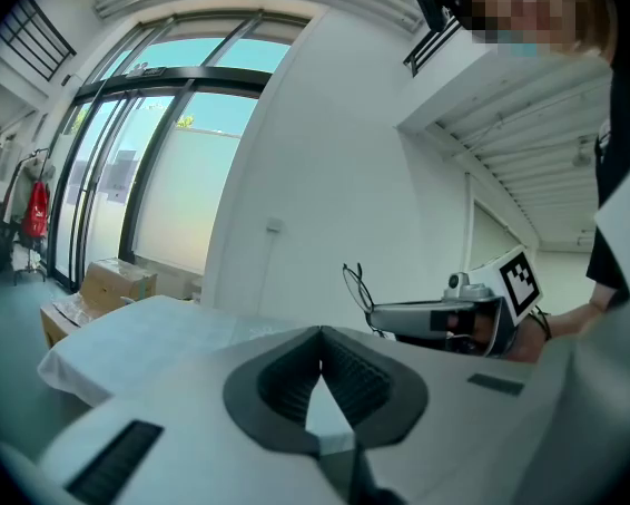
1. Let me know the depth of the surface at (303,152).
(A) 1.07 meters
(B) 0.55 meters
(A) 1.07 meters
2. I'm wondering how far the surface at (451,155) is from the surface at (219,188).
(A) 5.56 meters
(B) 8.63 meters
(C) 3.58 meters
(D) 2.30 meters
(D) 2.30 meters
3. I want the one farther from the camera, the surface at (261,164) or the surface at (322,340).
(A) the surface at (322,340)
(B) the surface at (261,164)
(B) the surface at (261,164)
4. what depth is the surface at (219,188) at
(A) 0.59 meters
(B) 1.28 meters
(B) 1.28 meters
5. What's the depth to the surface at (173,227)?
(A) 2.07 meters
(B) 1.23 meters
(B) 1.23 meters
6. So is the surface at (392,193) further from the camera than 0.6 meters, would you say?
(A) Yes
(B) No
(A) Yes
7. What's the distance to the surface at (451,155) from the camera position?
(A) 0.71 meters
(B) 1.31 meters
(B) 1.31 meters
